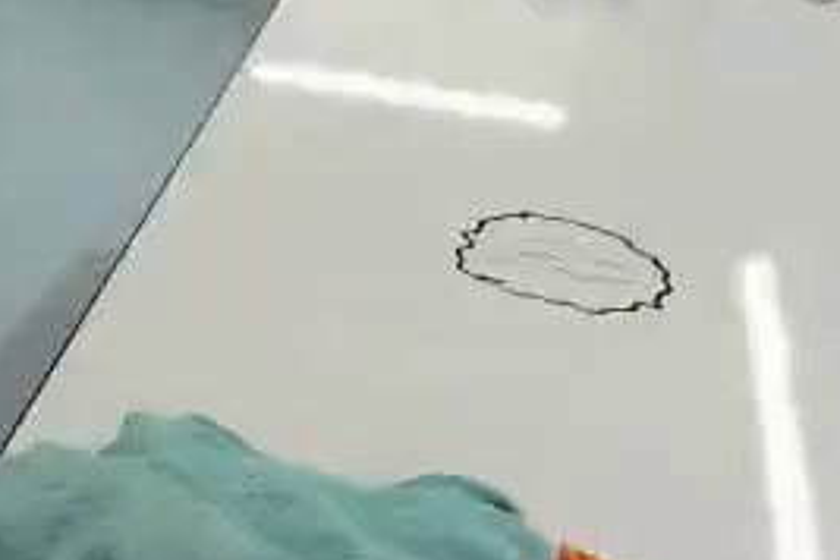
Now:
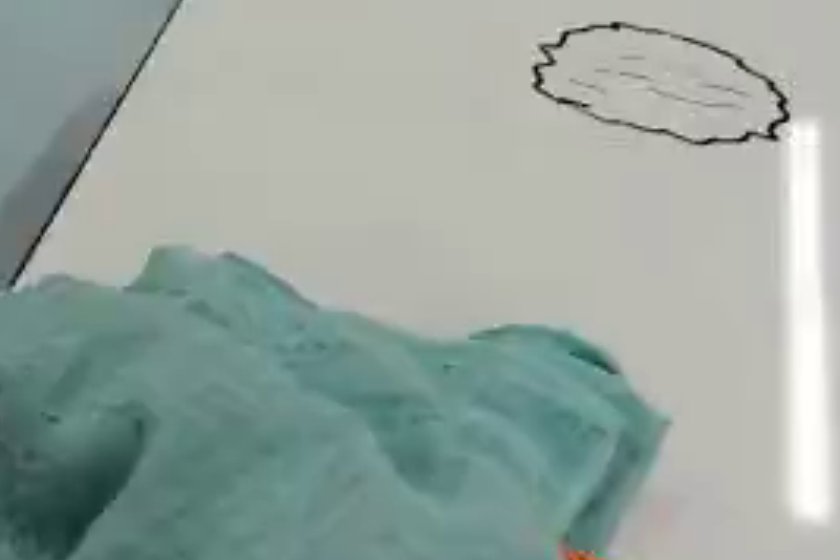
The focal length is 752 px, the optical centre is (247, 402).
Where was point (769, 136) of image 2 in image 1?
[655, 306]
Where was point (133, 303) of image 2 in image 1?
[107, 464]
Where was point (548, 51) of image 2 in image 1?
[468, 236]
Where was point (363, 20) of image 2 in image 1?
[311, 212]
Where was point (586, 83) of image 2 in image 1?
[500, 262]
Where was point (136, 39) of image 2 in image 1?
[127, 202]
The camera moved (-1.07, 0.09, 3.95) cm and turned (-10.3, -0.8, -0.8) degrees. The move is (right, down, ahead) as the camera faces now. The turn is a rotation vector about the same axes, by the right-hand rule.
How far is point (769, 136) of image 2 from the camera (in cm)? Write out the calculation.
In image 1: (655, 306)
Lens distortion: small
Corrected for the turn = (655, 306) rotated by (10.3, 0.8, 0.8) degrees = (688, 169)
Disparity in x = 688 - 769 = -81 px
Pixels from centre = 688 - 247 = 441 px
Depth = (focal length × move right - pixels from centre × move ahead) / disparity = (752 × (-1.07) - 441 × 3.95) / (-81) = (-804.64 - 1741.95) / (-81) = -2546.59 / (-81) = 31.4 cm
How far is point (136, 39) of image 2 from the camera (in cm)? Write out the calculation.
In image 1: (127, 202)
Lens distortion: small
Corrected for the turn = (127, 202) rotated by (10.3, 0.8, 0.8) degrees = (134, 47)
Disparity in y = 47 - 39 = 8 px, too small to triangulate
Depth ≈ 158.0 cm
